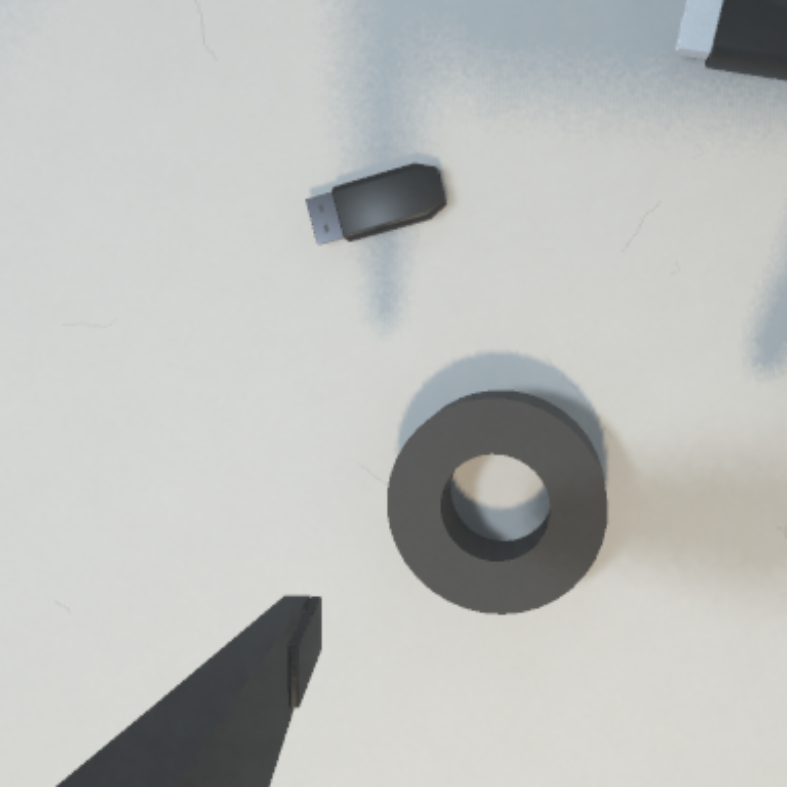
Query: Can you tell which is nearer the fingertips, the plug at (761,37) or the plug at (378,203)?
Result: The plug at (378,203).
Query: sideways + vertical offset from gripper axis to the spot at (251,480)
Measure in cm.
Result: Left by 9.0 centimeters / up by 0.3 centimeters.
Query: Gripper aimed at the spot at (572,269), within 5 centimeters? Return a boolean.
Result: False
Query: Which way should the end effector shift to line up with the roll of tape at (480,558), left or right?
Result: Left.
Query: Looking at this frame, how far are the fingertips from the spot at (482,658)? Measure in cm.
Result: 10.5 centimeters.
